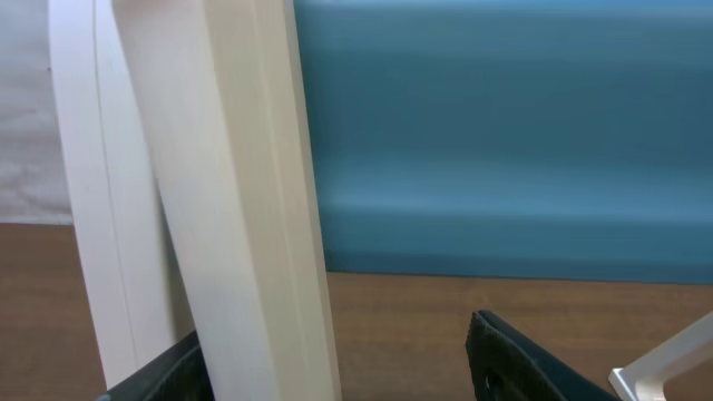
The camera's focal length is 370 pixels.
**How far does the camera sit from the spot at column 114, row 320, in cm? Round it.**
Depth: 10cm.

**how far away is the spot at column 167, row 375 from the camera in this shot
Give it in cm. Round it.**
7cm.

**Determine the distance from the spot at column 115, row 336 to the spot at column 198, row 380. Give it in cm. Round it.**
Roughly 4cm in a straight line.

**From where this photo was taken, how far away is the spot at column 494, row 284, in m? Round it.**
The depth is 0.39m.

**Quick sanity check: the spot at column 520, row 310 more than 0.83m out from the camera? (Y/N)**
N

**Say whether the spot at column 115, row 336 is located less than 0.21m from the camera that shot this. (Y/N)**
Y

